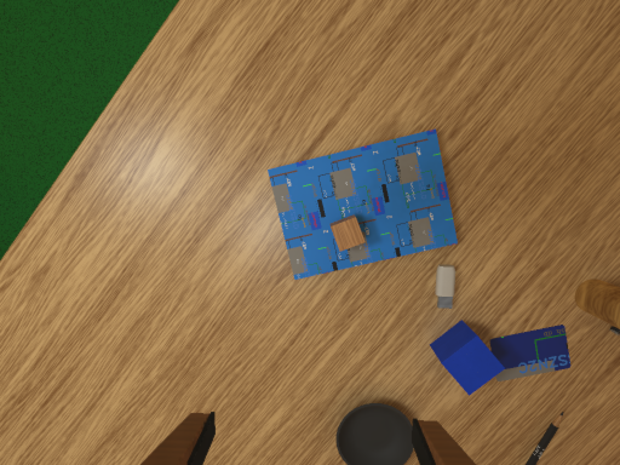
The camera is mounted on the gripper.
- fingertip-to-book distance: 32 centimeters
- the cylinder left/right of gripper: Right
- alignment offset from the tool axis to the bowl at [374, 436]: 7 centimeters to the right; 22 centimeters down
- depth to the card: 46 centimeters
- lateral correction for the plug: Right
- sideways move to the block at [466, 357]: 16 centimeters to the right
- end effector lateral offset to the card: 25 centimeters to the right
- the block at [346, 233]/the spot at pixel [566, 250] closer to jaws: The block at [346, 233]
